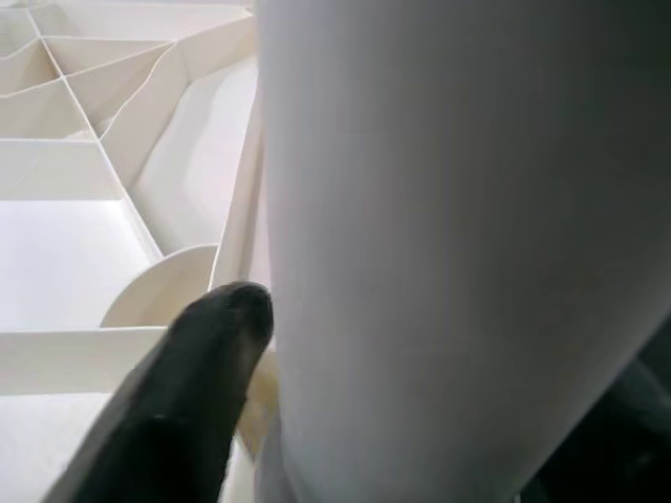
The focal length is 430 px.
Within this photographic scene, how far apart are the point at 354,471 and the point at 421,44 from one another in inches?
2.19

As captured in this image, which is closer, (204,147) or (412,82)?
(412,82)

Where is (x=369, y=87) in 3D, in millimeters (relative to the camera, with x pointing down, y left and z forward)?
(-16, -3, 43)

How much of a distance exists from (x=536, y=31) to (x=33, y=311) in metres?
0.189

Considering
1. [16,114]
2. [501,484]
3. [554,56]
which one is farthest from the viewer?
[16,114]

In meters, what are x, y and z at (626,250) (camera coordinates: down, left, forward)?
(0.001, -0.031, 0.045)

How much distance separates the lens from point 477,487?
6.0 centimetres

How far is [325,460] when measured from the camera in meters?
0.063

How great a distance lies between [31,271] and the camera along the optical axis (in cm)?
18.4

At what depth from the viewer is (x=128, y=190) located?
22.5cm

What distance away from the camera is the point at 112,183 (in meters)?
0.223

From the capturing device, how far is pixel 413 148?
0.142 feet

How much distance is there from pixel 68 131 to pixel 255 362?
0.893ft

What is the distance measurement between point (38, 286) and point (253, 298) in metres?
0.142

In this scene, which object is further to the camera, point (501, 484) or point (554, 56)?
point (501, 484)

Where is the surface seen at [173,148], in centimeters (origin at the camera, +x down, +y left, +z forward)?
(-6.1, 10.2, 26.8)

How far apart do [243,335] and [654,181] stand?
62 millimetres

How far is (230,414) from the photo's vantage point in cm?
6.4

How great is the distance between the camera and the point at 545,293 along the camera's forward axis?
4.9 centimetres

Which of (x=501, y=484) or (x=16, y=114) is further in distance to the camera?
(x=16, y=114)

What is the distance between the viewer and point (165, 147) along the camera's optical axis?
267mm

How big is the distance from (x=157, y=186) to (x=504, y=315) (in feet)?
0.721

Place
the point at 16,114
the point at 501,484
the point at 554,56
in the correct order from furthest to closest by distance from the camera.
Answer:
the point at 16,114 > the point at 501,484 > the point at 554,56
